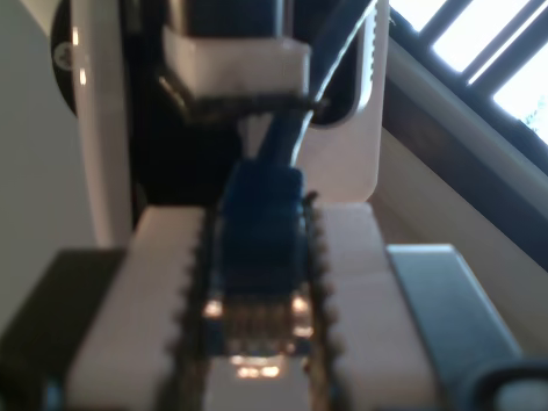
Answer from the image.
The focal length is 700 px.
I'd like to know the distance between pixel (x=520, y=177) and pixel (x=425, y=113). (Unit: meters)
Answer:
It comes to 0.36 meters.
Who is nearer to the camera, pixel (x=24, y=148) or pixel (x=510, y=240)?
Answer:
Pixel (x=24, y=148) is closest.
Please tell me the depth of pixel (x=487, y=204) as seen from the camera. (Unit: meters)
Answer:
Its depth is about 2.30 meters.
